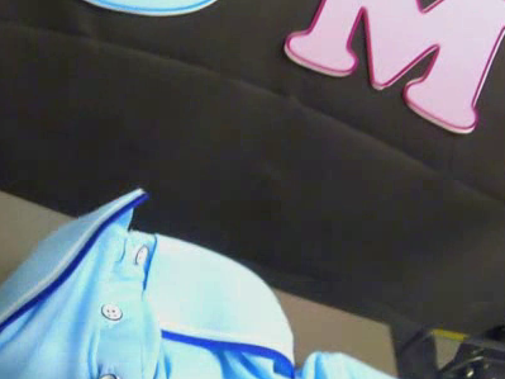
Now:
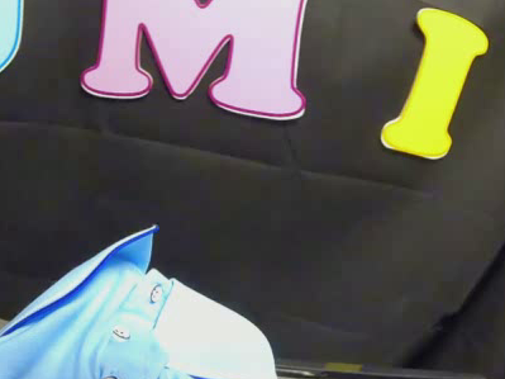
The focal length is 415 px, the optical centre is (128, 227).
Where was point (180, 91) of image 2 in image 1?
[380, 81]
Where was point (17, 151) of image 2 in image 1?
[191, 99]
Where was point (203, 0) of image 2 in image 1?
[423, 5]
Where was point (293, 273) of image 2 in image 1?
[405, 267]
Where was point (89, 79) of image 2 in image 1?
[295, 43]
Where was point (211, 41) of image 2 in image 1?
[421, 44]
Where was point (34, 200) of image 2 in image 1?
[191, 155]
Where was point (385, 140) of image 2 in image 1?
out of view
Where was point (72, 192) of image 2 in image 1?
[239, 154]
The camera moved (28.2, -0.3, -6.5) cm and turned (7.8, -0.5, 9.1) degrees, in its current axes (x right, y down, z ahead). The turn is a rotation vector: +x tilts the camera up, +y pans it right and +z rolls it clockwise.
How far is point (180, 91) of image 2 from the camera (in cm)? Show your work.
In image 1: (380, 81)
Lens distortion: too large to triangulate
Estimated depth ≈ 63.5 cm
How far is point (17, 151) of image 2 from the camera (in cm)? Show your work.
In image 1: (191, 99)
Lens distortion: too large to triangulate
Estimated depth ≈ 73.4 cm
